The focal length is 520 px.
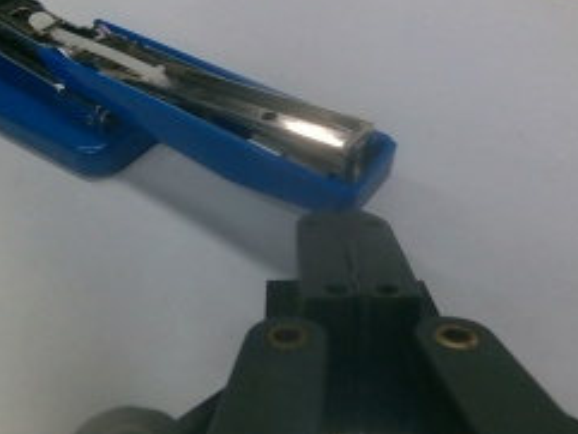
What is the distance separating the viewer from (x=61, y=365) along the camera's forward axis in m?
0.127

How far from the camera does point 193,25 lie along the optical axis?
0.235 metres

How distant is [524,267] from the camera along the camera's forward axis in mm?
149

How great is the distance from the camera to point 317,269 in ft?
0.269

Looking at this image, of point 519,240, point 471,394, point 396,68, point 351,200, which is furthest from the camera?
point 396,68

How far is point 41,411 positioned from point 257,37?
17.1cm

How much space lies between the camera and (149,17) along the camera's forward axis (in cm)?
23.9

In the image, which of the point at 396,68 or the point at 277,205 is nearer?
the point at 277,205

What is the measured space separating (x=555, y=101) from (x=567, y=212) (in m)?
0.059

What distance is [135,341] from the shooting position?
0.131 m

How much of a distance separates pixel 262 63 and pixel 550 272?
5.31 inches

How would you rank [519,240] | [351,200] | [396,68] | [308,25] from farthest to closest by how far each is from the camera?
[308,25], [396,68], [519,240], [351,200]

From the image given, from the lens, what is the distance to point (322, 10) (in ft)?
0.806

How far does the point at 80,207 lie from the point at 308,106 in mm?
79

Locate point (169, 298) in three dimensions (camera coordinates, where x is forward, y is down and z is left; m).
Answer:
(0.140, 0.022, 0.032)

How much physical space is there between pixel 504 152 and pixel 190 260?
11.4 centimetres

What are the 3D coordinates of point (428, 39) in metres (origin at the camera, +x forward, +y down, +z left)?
(0.231, -0.079, -0.062)

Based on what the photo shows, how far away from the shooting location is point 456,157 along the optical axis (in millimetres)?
180

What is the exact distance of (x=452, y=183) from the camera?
0.561 feet

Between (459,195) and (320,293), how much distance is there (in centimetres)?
10.7

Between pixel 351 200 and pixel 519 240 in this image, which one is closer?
pixel 351 200

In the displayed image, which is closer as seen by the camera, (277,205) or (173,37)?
(277,205)

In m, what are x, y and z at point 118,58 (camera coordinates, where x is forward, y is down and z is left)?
(0.160, -0.048, 0.052)
